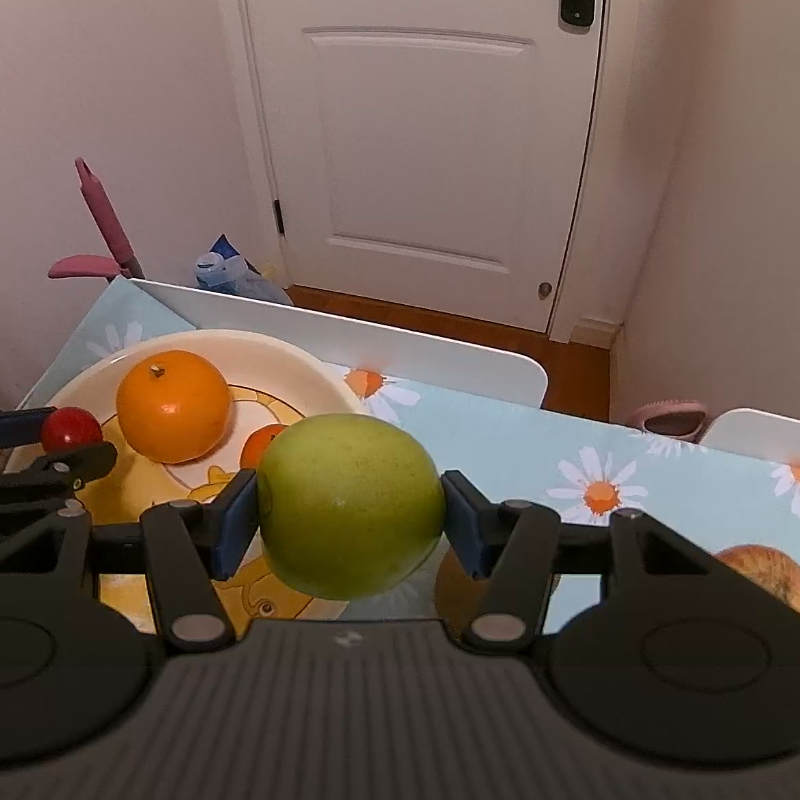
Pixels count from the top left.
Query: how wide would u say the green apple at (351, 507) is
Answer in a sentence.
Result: The physical width of the green apple at (351, 507) comes out to 46 mm.
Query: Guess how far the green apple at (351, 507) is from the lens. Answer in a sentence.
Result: From the lens, the green apple at (351, 507) is about 113 mm away.
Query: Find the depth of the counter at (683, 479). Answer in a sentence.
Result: From the look of it, the counter at (683, 479) is 229 mm from the camera.
